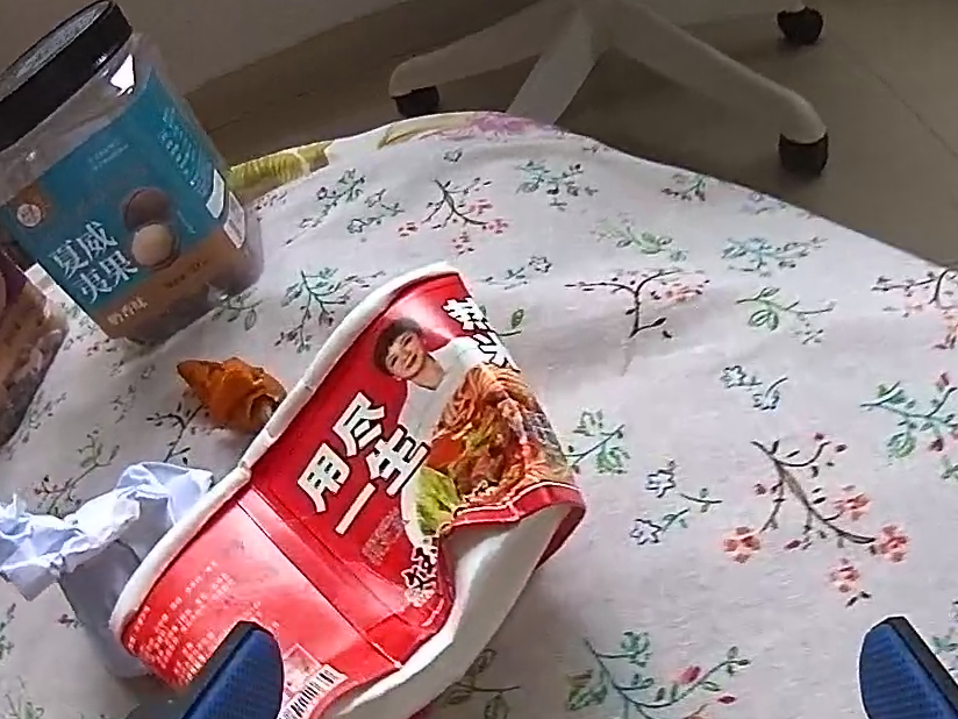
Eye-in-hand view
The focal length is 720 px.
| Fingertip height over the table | 2.8 in |
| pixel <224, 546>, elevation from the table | 2.0 in |
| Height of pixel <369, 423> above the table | 2.2 in |
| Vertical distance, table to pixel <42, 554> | 2.9 in |
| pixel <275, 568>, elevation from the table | 1.9 in |
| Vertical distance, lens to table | 7.8 in |
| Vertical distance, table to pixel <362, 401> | 2.3 in |
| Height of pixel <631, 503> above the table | 0.0 in |
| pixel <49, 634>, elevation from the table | 0.0 in |
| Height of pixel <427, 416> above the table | 2.3 in |
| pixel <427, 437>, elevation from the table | 2.2 in |
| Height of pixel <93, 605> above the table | 1.2 in |
